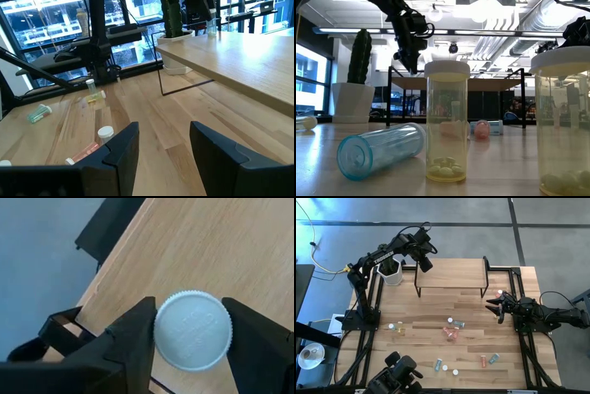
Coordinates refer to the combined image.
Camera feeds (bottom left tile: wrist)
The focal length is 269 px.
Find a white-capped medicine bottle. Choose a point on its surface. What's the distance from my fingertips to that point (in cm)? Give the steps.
Where the fingertips would meet: pixel (193, 310), depth ≈ 11.0 cm
White-capped medicine bottle: pixel (191, 329), depth ≈ 8.7 cm
Forward = object depth − fingertip depth = 8.7 − 11.0 = -2.3 cm
Right of the fingertips ≈ -0.3 cm
Down from the fingertips ≈ 0.2 cm
Total distance = √(forward² + right² + down²) = √((-2.3)² + (-0.3)² + 0.2²) = 2.3 cm
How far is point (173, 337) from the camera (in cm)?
8.7
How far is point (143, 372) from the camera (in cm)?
7.5
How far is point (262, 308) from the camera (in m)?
0.14
